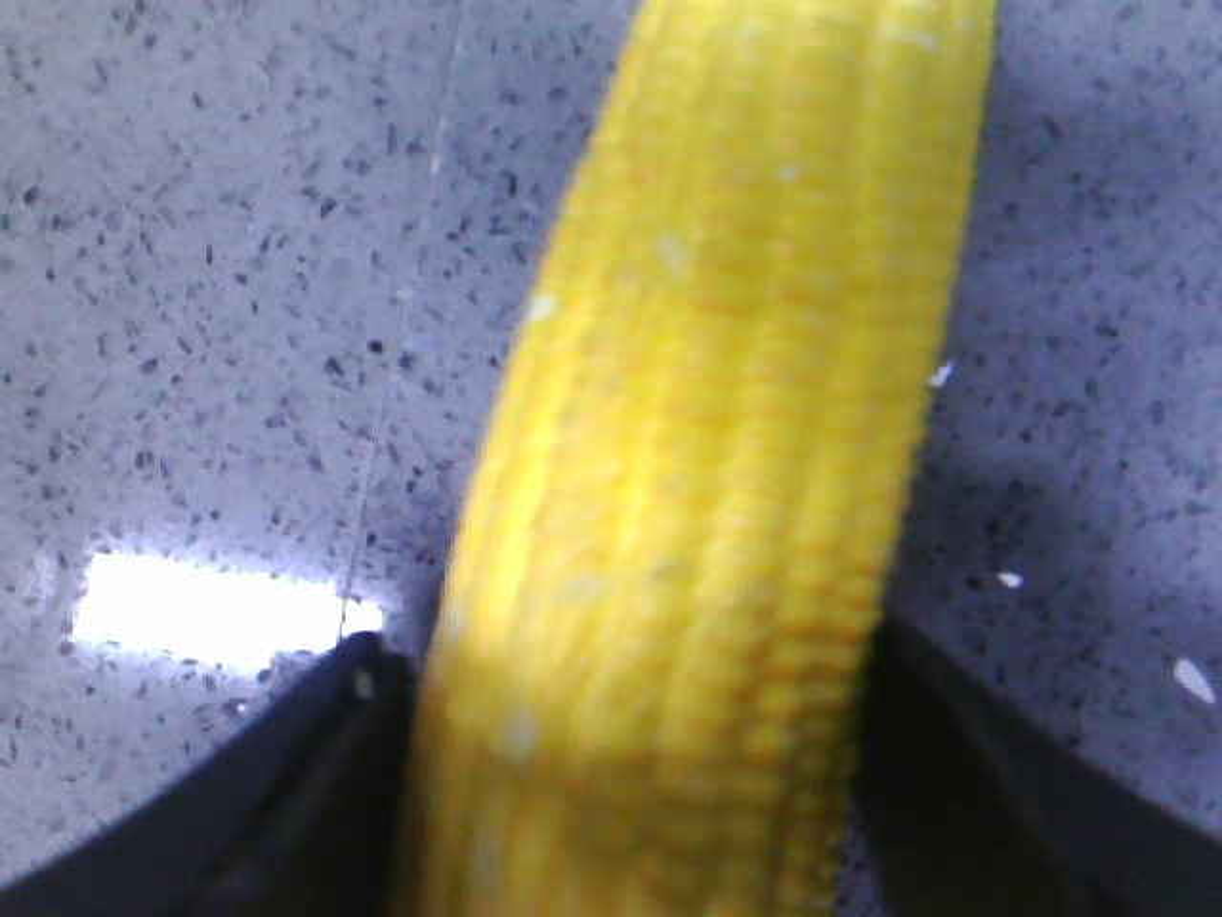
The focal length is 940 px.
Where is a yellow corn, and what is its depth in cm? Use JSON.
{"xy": [634, 740], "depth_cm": 9.1}
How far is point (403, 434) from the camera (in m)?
0.137
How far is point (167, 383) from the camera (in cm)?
13.7
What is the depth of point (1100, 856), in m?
0.066
